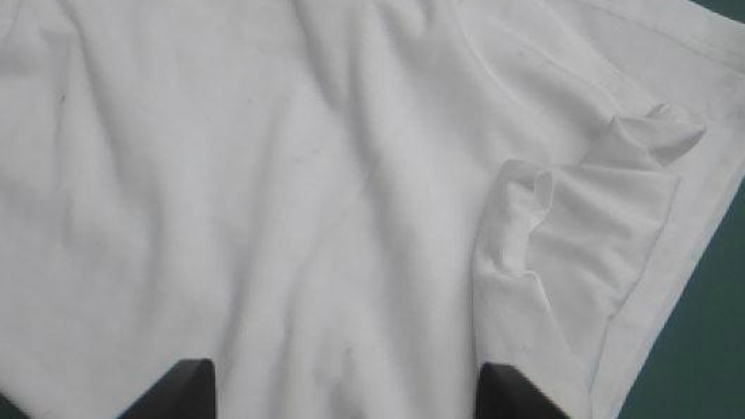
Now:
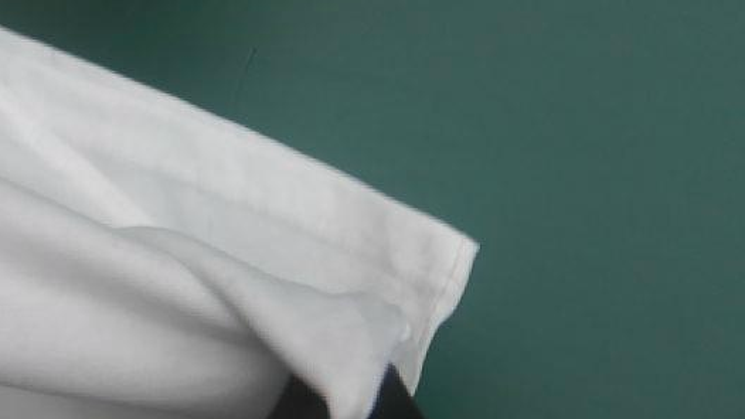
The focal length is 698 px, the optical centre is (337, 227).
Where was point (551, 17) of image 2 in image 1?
out of view
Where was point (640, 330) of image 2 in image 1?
out of view
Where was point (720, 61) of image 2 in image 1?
out of view
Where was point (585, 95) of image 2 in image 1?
out of view
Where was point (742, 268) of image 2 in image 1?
out of view
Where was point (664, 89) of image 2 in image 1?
out of view
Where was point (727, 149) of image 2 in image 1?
out of view
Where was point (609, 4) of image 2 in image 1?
out of view
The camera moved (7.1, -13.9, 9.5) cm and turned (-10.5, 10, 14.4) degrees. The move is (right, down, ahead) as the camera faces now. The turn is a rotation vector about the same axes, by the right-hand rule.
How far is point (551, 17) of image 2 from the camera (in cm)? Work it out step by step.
Match in image 1: out of view, so can't triangulate
Estimated depth ≈ 24.4 cm
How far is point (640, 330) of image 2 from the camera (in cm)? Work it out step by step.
Match in image 1: out of view, so can't triangulate
Estimated depth ≈ 23.2 cm
